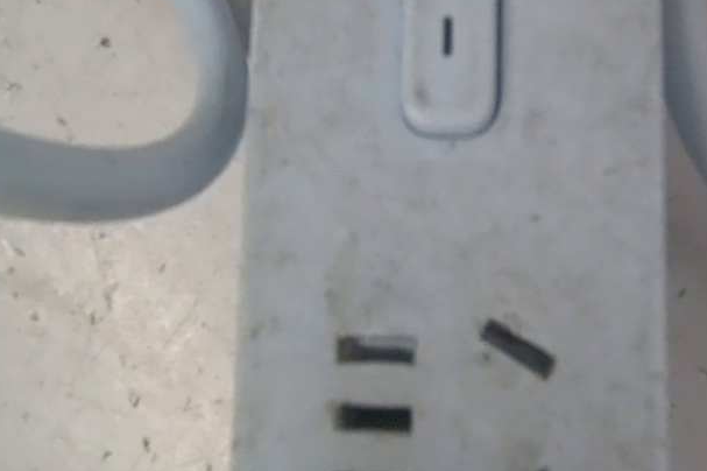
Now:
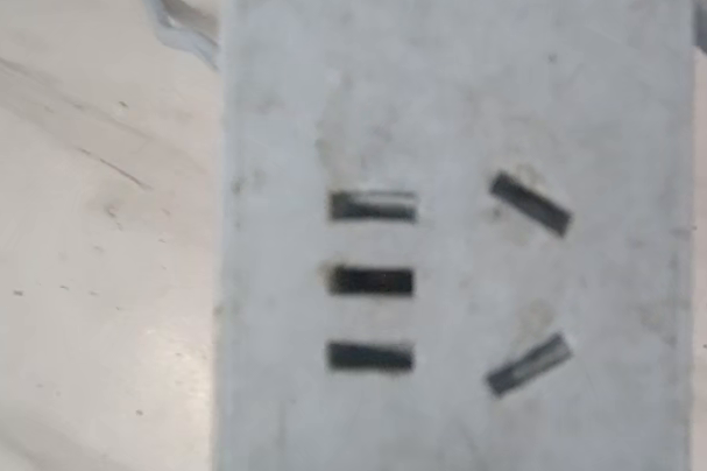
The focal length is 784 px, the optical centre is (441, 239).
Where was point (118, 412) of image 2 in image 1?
out of view
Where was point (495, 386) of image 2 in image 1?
moved
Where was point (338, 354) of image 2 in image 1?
moved
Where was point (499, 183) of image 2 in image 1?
moved
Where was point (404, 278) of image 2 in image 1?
moved
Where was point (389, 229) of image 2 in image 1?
moved
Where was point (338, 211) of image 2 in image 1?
moved
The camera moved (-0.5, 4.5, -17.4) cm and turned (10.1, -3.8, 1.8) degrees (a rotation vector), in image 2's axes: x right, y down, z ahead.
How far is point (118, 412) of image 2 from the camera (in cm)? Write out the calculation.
Same point in image 1: out of view, so can't triangulate
Depth by eye ≈ 30.9 cm
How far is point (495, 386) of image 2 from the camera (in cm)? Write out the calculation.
Same point in image 1: it moved, so can't triangulate
Depth by eye ≈ 7.6 cm
